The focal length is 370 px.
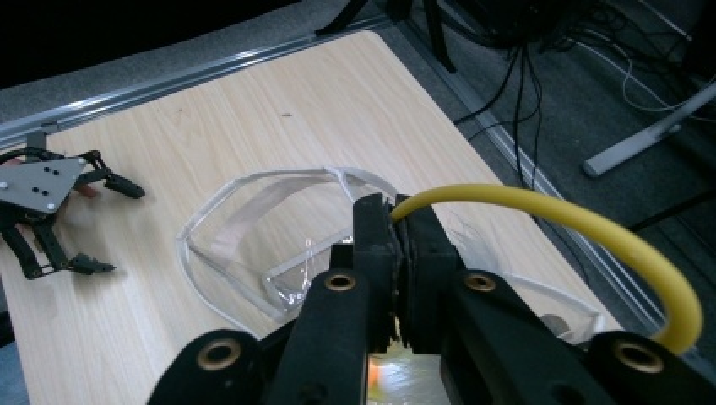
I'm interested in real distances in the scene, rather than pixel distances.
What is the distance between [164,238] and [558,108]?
59.61 inches

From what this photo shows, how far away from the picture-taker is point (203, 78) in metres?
1.308

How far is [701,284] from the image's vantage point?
46.79 inches

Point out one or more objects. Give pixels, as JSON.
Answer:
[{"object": "yellow cord", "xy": [593, 228]}]

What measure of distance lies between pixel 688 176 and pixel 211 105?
1.686m

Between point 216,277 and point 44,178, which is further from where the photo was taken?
point 216,277

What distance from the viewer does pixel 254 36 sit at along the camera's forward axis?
1.426 m

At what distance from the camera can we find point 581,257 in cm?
119.4

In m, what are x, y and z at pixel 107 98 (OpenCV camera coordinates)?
(-0.847, -0.350, 1.233)

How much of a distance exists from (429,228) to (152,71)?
150.2 centimetres

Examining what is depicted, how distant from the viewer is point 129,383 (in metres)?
0.371

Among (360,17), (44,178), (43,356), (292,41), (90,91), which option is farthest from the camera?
(360,17)

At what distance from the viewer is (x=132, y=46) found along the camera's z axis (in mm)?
1260

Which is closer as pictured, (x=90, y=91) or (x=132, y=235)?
(x=132, y=235)

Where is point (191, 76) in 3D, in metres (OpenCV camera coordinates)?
(-0.593, -0.449, 1.308)

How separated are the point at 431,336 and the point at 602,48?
2051 mm

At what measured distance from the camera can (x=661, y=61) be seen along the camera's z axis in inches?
64.15

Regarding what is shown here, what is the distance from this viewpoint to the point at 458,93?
1442 mm
